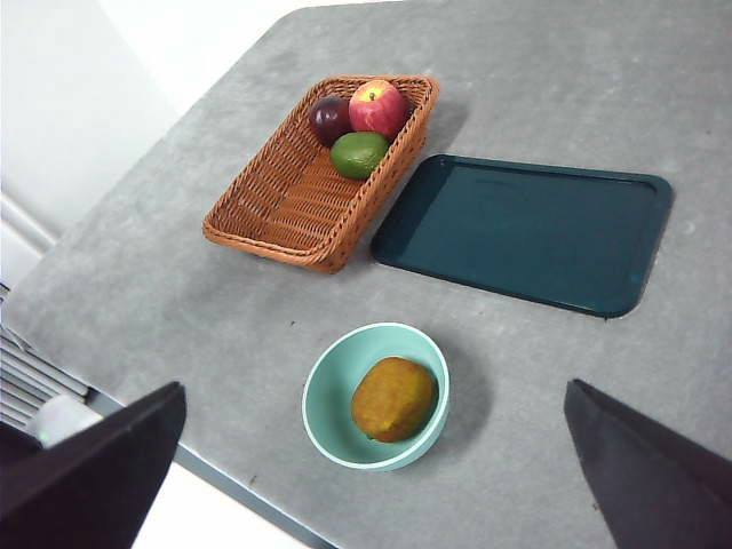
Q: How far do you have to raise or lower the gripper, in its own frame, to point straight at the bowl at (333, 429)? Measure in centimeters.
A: 19.6 cm down
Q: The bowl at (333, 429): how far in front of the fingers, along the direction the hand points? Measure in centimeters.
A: 23.8 cm
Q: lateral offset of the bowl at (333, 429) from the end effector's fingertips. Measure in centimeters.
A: 3.4 cm left
